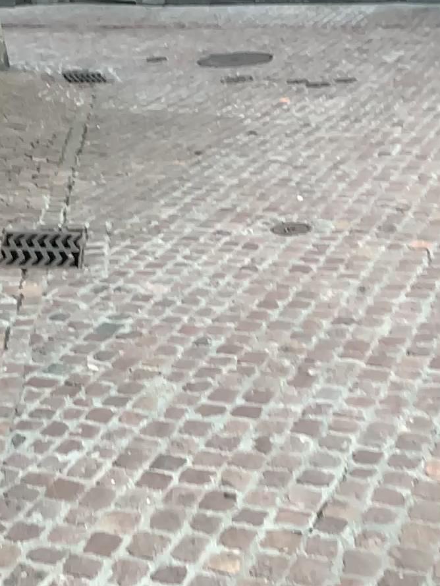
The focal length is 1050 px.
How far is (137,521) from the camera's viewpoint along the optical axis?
8.77 ft

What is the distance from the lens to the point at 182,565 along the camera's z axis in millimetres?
2496

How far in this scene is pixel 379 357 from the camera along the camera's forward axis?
358 cm

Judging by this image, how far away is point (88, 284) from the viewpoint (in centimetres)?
430

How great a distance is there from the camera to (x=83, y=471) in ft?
9.51

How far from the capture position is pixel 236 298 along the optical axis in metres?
4.13

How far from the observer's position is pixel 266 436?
308 cm

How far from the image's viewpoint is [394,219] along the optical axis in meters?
5.01

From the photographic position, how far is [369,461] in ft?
9.65
